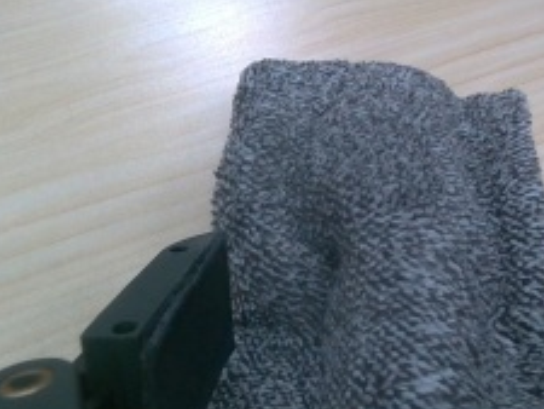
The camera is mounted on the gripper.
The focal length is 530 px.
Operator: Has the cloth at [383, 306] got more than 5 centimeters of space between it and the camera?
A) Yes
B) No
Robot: A
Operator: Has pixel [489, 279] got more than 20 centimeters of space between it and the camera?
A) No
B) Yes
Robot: A
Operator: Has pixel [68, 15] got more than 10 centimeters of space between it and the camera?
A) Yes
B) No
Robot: A
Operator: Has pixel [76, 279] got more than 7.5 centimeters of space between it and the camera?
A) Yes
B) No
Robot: A
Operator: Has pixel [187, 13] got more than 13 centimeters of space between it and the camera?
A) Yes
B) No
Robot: A
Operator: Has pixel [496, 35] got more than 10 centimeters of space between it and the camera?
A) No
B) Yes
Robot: B
